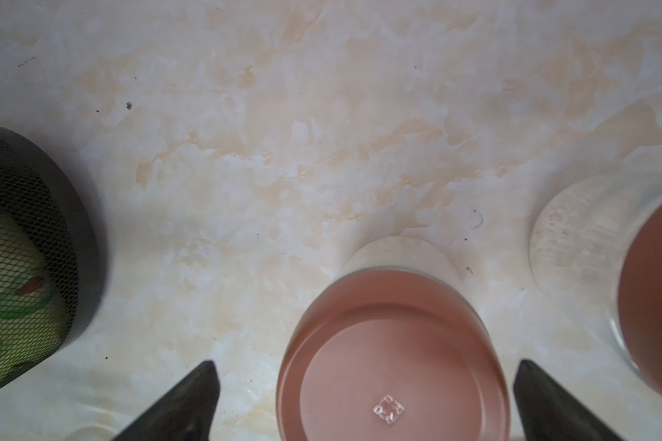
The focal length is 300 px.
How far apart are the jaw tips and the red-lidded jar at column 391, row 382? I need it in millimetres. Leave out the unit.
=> 9
